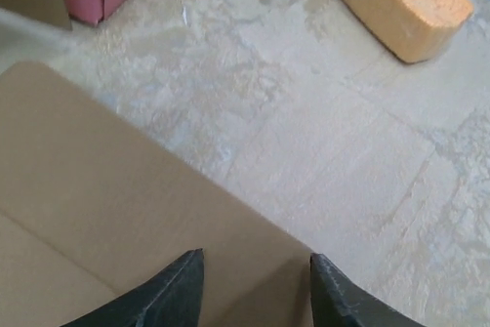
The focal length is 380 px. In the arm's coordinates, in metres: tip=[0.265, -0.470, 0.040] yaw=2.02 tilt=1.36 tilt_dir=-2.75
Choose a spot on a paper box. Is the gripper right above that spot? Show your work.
Paper box: pixel (77, 206)
Where the gripper would land: (250, 270)
Gap right in the picture ~ -0.071 m
Gap up in the picture ~ 0.021 m
Picture right, in the arm's axes = (cos(yaw), sin(yaw)) = (cos(2.02), sin(2.02)) = (-0.434, 0.901)
Picture up, in the arm's axes = (-sin(yaw), cos(yaw)) = (-0.901, -0.434)
Move = gap right * picture right + gap up * picture up = -0.071 * (-0.434, 0.901) + 0.021 * (-0.901, -0.434) = (0.012, -0.073) m
Target = tip + move = (0.265, -0.470) + (0.012, -0.073) = (0.277, -0.543) m
Distance to move = sqrt(0.012**2 + (-0.073)**2) = 0.074 m
Lined up (within 0.02 m)? 0.074 >= 0.02, so no
